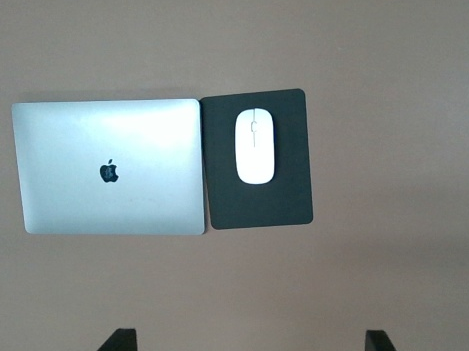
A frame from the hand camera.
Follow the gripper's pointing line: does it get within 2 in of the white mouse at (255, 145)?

No

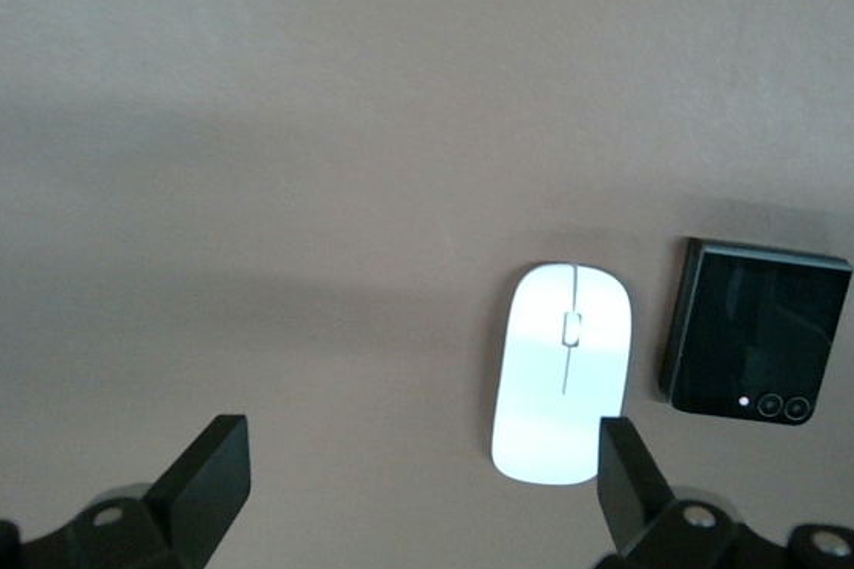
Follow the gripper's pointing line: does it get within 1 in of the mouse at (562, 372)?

No

